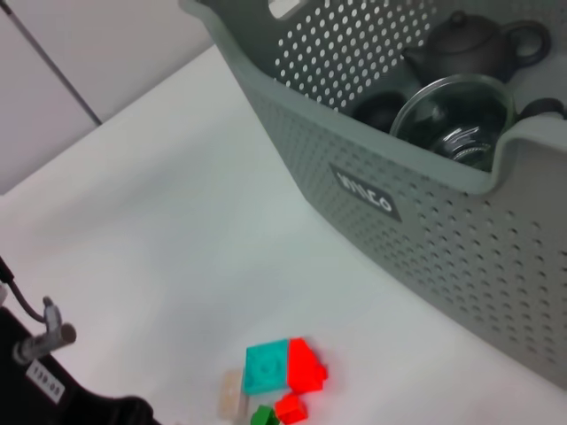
> In terms of distance to the camera, which is greater: the grey-green storage bin at (473,239) or the red block at (306,372)? Tell me briefly.
My answer is the red block.
> Tell me the width of the red block at (306,372) in the real world. (Unit: metres) Tell me briefly.
About 0.022 metres.
